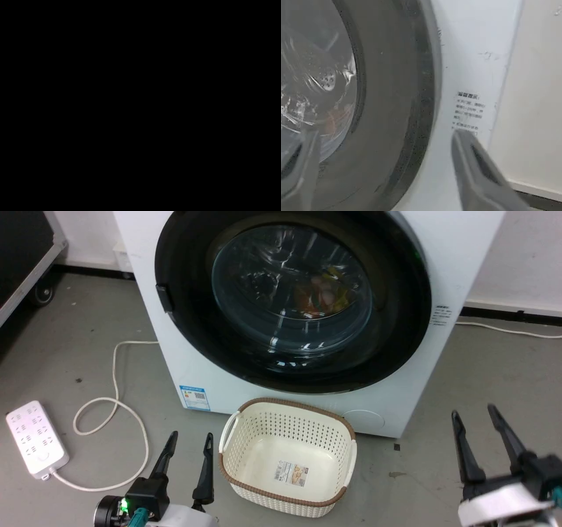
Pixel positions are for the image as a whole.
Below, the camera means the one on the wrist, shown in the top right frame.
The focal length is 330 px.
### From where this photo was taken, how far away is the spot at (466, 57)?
Roughly 34.8 centimetres.

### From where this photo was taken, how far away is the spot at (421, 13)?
Roughly 30.2 centimetres.

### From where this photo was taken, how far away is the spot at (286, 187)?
Roughly 8.1 centimetres.

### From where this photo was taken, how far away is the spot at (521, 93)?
Roughly 89.6 centimetres.

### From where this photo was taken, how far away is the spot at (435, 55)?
Roughly 32.2 centimetres.

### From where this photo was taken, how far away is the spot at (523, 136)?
Roughly 93.1 centimetres.

